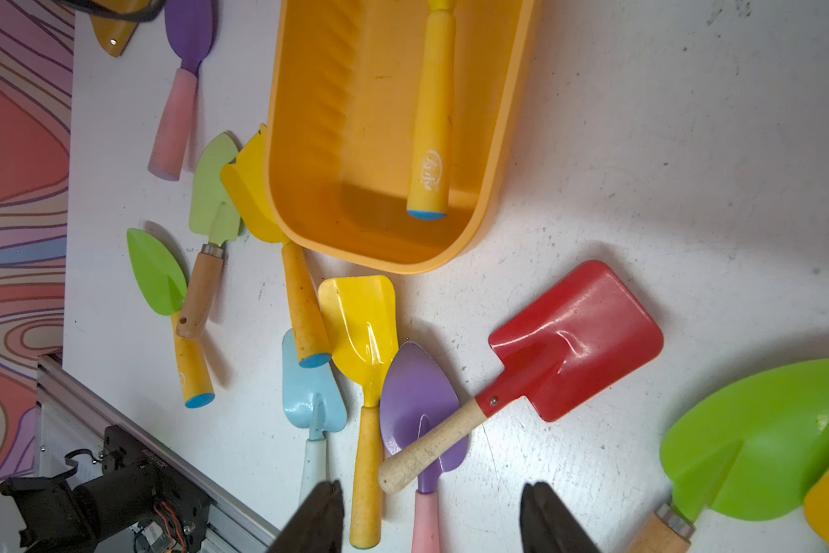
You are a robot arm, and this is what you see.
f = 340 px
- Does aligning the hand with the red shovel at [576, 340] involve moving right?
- yes
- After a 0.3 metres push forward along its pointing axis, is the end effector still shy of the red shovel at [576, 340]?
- no
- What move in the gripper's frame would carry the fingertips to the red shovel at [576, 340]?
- 0.086 metres to the right, then 0.028 metres down, then 0.127 metres forward
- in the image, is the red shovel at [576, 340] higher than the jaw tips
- yes
